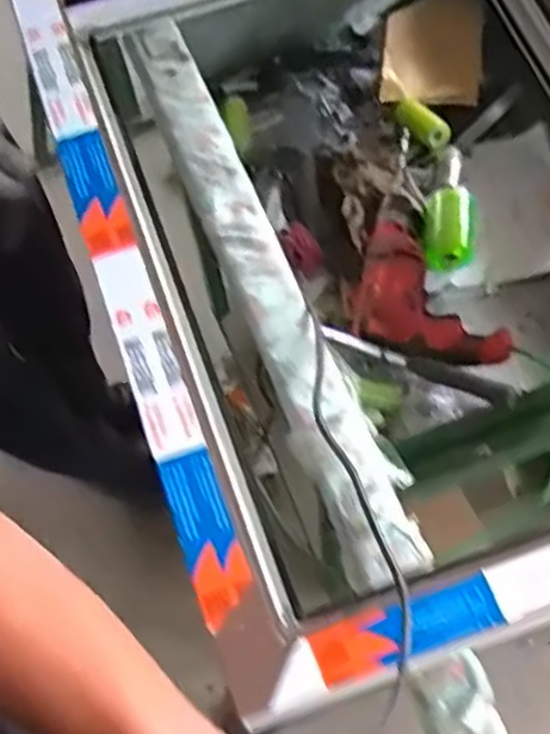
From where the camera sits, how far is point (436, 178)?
3.712ft

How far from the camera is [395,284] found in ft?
3.184

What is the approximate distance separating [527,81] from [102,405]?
97.3cm

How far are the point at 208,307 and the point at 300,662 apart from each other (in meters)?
1.284

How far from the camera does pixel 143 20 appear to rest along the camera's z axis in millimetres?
1080

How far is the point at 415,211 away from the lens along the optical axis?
1.080 meters

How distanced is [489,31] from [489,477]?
0.752m

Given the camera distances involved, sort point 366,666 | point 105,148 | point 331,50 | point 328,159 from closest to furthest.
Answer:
point 366,666 → point 105,148 → point 328,159 → point 331,50

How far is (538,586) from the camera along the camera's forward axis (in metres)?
0.603

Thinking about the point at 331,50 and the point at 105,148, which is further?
the point at 331,50

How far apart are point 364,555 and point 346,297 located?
40.1cm

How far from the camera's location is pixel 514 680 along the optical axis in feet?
4.992

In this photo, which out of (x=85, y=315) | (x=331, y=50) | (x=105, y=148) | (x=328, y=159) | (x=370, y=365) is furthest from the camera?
(x=85, y=315)

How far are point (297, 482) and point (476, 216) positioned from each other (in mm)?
713

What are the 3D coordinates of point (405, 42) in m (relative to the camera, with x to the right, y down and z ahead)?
(0.184, -0.433, 1.216)

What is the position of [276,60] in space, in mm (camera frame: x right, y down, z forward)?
(4, -415, 1237)

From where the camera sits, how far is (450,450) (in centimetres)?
89.3

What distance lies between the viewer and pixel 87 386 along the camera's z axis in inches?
63.48

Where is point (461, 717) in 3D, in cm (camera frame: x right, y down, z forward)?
(15.7, 29.4, 61.2)

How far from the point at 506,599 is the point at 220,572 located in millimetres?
232

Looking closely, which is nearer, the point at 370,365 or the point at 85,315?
the point at 370,365

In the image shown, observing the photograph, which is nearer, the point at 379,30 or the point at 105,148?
the point at 105,148

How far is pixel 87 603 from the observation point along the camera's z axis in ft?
1.366
